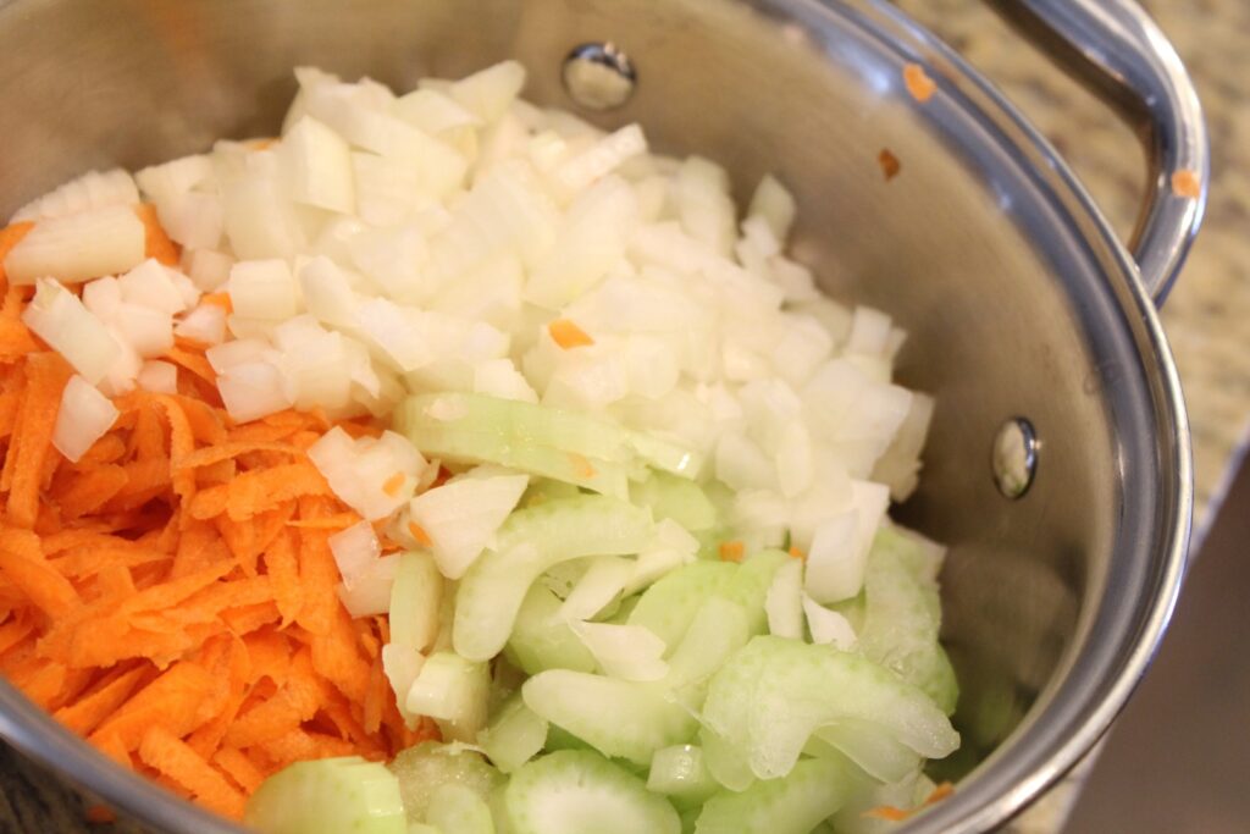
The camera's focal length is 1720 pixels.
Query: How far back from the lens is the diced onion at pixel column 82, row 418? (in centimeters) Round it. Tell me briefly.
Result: The depth is 27 centimetres.
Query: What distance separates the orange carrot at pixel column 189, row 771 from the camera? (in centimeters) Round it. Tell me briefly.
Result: It's roughly 25 centimetres from the lens.
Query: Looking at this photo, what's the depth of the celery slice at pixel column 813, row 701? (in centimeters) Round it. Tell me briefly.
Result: Estimated at 26 centimetres.
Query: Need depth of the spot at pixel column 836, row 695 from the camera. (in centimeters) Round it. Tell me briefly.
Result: It's 27 centimetres away.
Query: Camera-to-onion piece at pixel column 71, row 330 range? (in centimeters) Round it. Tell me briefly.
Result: Estimated at 28 centimetres.
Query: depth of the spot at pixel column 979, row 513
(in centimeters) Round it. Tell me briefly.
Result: 32 centimetres.
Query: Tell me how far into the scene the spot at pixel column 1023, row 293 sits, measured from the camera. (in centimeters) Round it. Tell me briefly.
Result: It's about 31 centimetres away.
